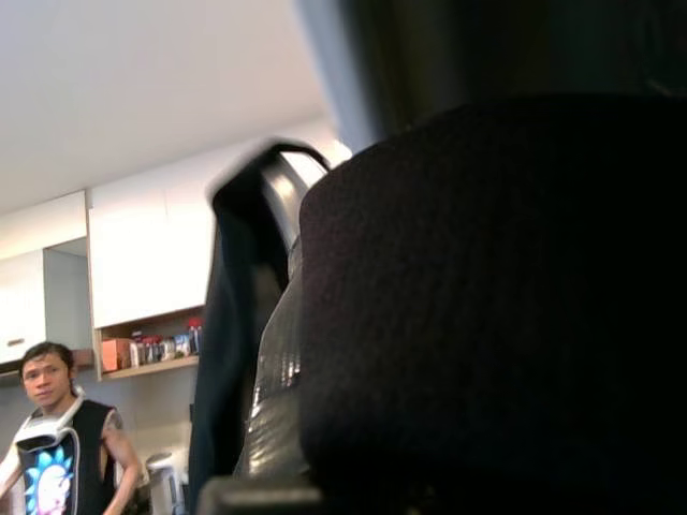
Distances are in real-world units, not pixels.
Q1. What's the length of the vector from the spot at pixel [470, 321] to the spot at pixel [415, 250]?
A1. 15 mm

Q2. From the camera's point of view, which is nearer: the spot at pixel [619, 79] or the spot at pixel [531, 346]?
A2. The spot at pixel [531, 346]

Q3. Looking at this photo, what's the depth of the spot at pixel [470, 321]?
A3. 64 mm

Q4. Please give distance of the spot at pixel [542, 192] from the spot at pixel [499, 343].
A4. 24 mm

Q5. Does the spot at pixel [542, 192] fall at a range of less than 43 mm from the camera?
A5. No

